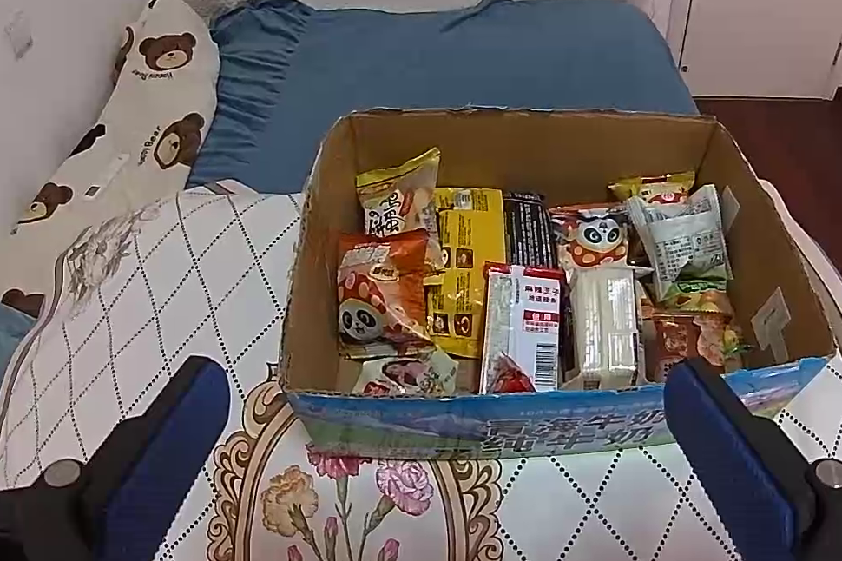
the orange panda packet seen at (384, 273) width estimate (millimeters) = 58
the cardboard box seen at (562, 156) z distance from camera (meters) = 0.44
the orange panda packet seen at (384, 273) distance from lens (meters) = 0.34
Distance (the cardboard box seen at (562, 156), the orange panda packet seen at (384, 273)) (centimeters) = 19
